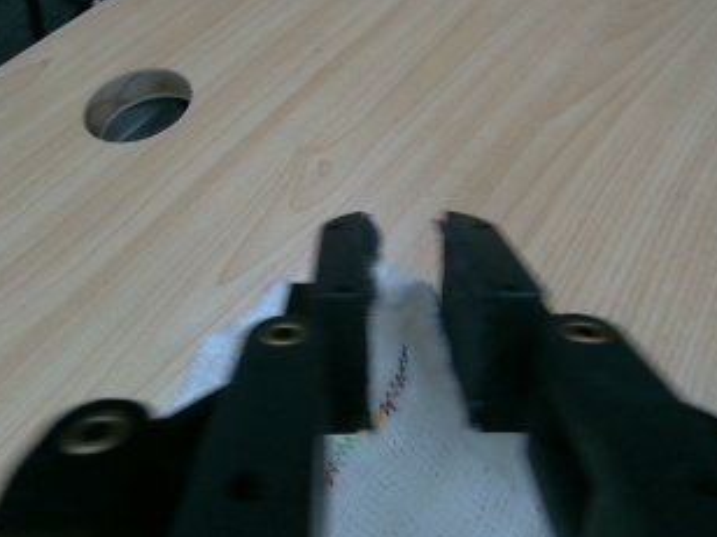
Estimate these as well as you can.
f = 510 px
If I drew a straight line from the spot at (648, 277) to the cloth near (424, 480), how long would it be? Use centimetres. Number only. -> 10.2
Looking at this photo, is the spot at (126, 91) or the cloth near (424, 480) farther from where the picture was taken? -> spot at (126, 91)
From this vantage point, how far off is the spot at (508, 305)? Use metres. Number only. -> 0.079
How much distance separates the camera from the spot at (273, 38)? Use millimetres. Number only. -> 250
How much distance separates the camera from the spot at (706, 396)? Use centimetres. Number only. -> 14.4
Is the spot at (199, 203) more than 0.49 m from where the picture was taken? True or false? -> False.
